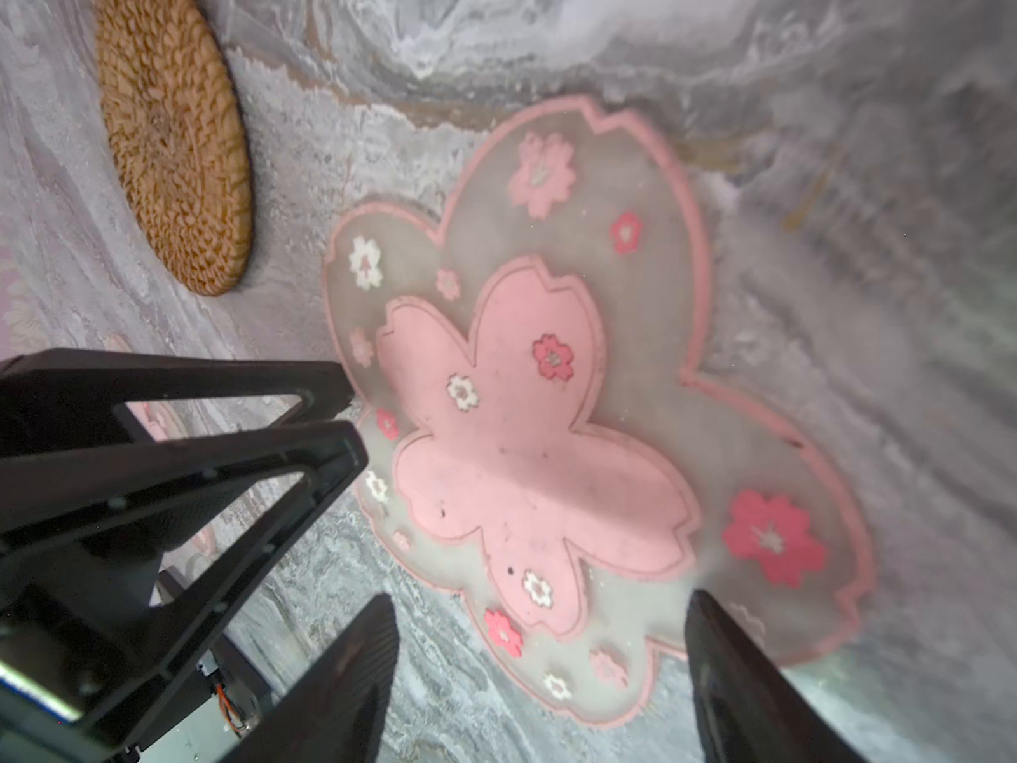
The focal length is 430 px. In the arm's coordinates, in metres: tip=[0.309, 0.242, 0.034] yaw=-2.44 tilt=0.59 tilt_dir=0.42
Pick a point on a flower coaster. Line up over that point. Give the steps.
Flower coaster: at (580, 483)
Where the gripper would land: (581, 552)
Gap right in the image ≈ -0.001 m
Gap up in the image ≈ 0.019 m
Image right, in the arm's axes = (cos(yaw), sin(yaw)) = (cos(-2.44), sin(-2.44)) = (-0.764, -0.645)
Image up, in the arm's axes = (-sin(yaw), cos(yaw)) = (0.645, -0.764)
Move = gap right × image right + gap up × image up = -0.001 × (-0.764, -0.645) + 0.019 × (0.645, -0.764) = (0.013, -0.014) m
Goal = tip + move = (0.309, 0.242) + (0.013, -0.014) = (0.322, 0.228) m
Distance to move = √(0.013² + (-0.014)²) = 0.019 m
Lined up already (within 0.02 m)? 0.019 < 0.02, so yes
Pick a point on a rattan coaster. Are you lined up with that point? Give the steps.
Rattan coaster: at (173, 123)
Where the gripper would land: (581, 552)
Gap right in the image ≈ -0.168 m
Gap up in the image ≈ 0.109 m
Image right, in the arm's axes = (cos(yaw), sin(yaw)) = (cos(-2.44), sin(-2.44)) = (-0.764, -0.645)
Image up, in the arm's axes = (-sin(yaw), cos(yaw)) = (0.645, -0.764)
Move = gap right × image right + gap up × image up = -0.168 × (-0.764, -0.645) + 0.109 × (0.645, -0.764) = (0.199, 0.025) m
Goal = tip + move = (0.309, 0.242) + (0.199, 0.025) = (0.508, 0.267) m
Distance to move = √(0.199² + 0.025²) = 0.201 m
Lined up (within 0.02 m)? 0.201 ≥ 0.02, so no
